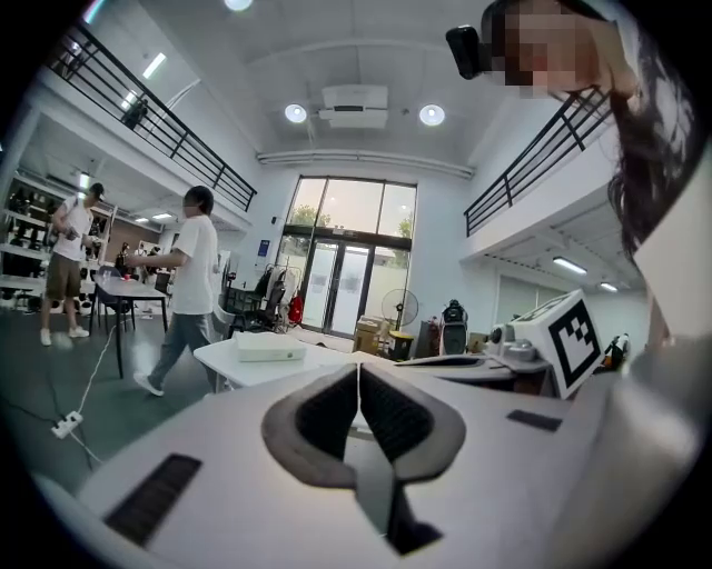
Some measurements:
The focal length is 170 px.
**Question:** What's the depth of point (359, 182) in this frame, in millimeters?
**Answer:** The camera is 4240 mm from point (359, 182).

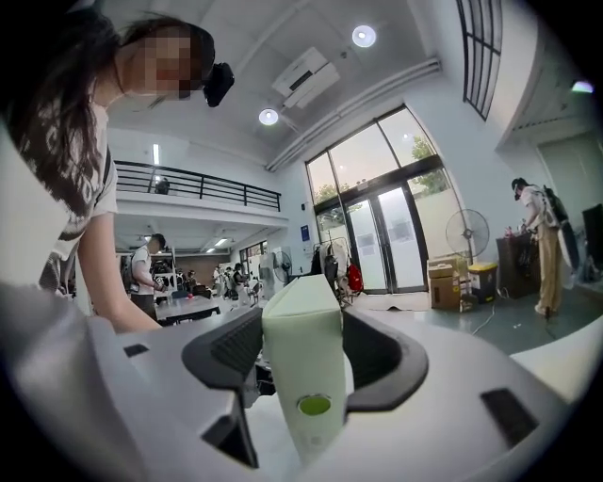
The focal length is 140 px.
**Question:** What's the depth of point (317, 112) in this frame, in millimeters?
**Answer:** The camera is 3408 mm from point (317, 112).

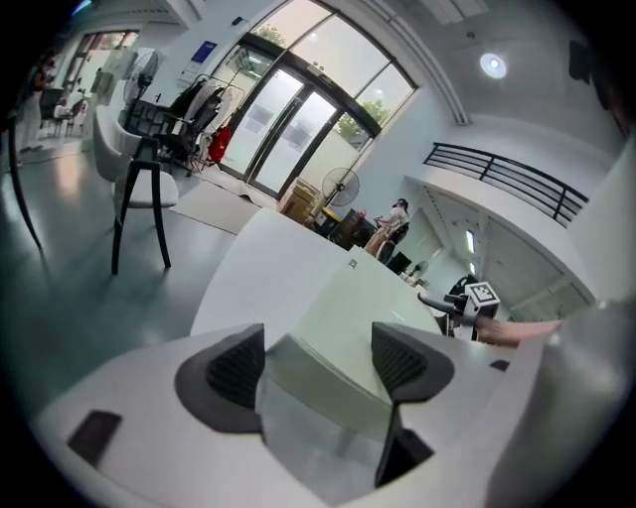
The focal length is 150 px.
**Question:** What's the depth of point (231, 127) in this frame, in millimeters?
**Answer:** The camera is 1989 mm from point (231, 127).

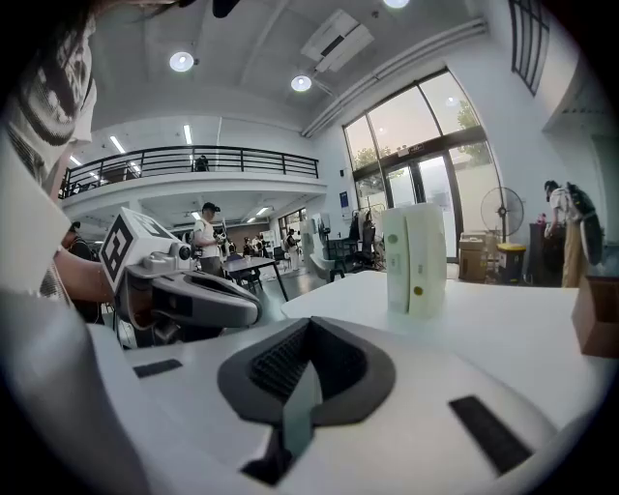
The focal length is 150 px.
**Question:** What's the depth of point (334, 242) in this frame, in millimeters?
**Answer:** The camera is 4390 mm from point (334, 242).

